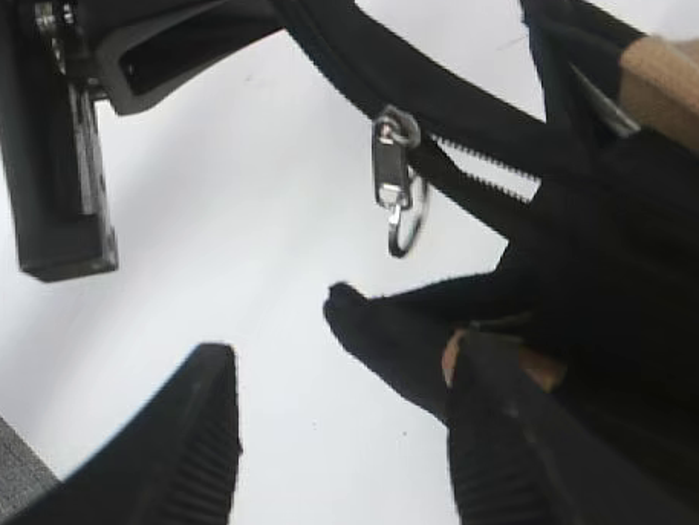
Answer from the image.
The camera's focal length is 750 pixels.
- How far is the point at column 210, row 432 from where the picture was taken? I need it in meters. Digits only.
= 0.10
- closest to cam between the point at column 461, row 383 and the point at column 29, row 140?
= point at column 461, row 383
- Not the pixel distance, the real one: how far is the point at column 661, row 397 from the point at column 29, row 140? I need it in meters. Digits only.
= 0.17
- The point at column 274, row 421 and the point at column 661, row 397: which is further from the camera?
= point at column 274, row 421
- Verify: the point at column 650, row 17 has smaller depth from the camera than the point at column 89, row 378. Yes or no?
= Yes.
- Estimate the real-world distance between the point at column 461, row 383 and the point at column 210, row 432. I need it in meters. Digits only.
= 0.04
